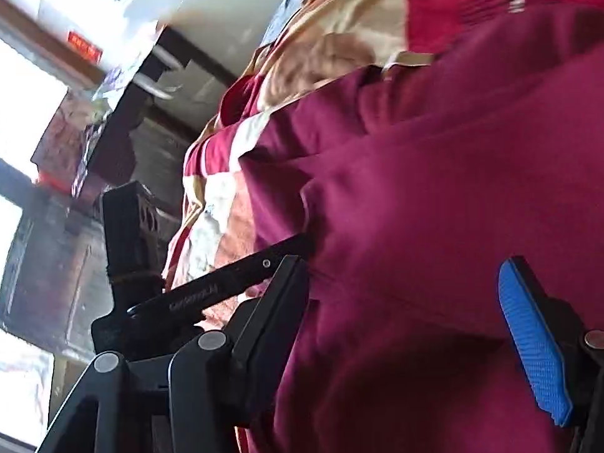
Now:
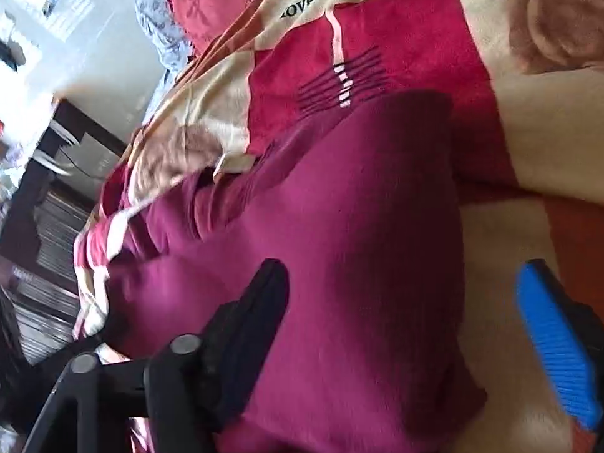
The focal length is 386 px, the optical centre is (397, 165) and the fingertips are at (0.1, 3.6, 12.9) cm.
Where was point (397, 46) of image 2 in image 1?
out of view
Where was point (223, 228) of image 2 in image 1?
[407, 121]
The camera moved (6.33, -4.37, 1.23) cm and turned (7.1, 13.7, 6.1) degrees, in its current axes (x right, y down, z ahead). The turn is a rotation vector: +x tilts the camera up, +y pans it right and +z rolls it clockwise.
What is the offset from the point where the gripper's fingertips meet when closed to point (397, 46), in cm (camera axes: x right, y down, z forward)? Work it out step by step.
In image 1: out of view, so can't triangulate
Depth by eye ≈ 32.4 cm
Right of the camera ≈ 0.0 cm
Down from the camera ≈ -10.4 cm
Offset = (right, down, depth) - fingertips = (0.0, -10.4, 32.4) - (0.1, 3.6, 12.9) = (-0.1, -14.0, 19.5) cm
Between the fingers? no
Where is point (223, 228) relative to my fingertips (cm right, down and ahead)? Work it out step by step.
In image 1: (407, 121)
Lens distortion: too large to triangulate
Depth by eye ≈ 24.8 cm
Right of the camera ≈ -12.2 cm
Down from the camera ≈ 4.4 cm
Offset = (right, down, depth) - fingertips = (-12.2, 4.4, 24.8) - (0.1, 3.6, 12.9) = (-12.3, 0.8, 11.9) cm
Between the fingers? no
